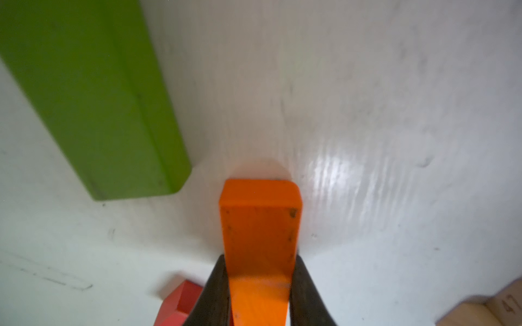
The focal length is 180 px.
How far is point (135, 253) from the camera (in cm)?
9.1
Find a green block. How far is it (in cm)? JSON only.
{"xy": [95, 116], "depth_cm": 4.8}
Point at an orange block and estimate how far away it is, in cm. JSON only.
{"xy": [260, 205], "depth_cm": 6.0}
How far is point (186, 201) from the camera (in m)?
0.075
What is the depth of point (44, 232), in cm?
8.5
